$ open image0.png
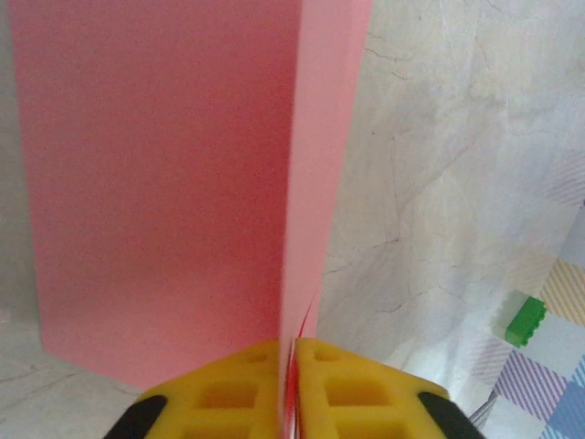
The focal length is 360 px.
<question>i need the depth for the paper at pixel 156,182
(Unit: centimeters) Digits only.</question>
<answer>9.1</answer>
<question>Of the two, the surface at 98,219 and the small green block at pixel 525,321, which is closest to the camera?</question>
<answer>surface at 98,219</answer>
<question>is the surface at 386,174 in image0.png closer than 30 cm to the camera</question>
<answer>yes</answer>
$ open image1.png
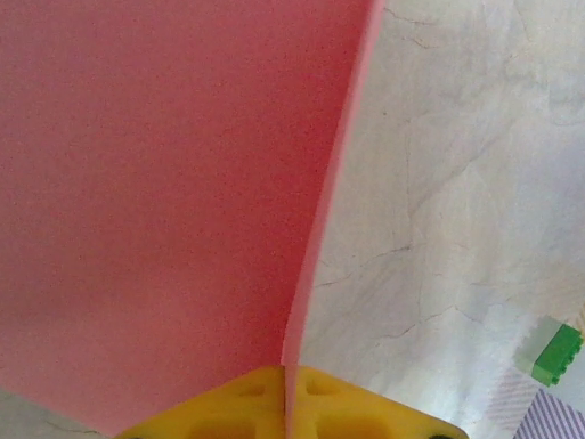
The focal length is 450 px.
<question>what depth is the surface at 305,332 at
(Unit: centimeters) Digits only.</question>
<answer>16.1</answer>
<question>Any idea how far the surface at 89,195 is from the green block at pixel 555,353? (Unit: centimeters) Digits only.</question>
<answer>53.6</answer>
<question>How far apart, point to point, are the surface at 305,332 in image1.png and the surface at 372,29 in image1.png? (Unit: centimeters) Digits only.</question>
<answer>10.2</answer>
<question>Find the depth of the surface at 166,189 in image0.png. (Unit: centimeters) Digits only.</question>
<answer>9.3</answer>
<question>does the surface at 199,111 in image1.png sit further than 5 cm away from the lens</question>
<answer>yes</answer>
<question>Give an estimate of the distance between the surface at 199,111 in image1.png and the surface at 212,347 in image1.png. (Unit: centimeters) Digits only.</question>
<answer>6.8</answer>
